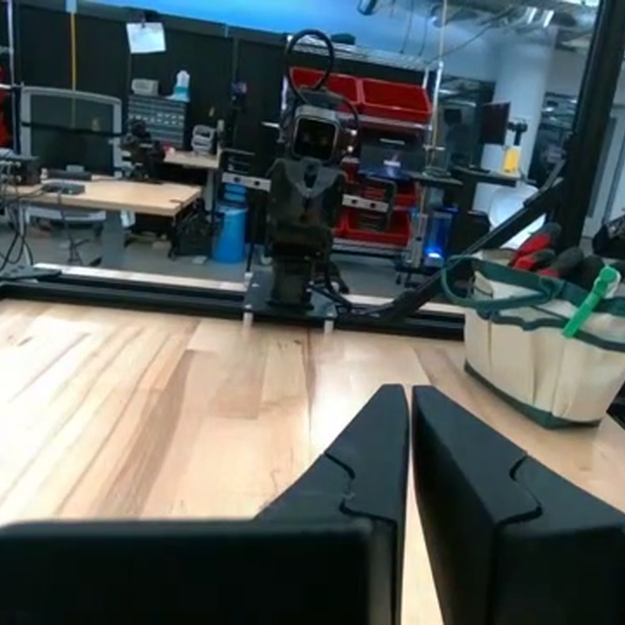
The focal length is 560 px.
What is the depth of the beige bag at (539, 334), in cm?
58.5
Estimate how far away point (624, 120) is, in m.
5.265
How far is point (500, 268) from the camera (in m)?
0.595
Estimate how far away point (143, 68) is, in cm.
457.5
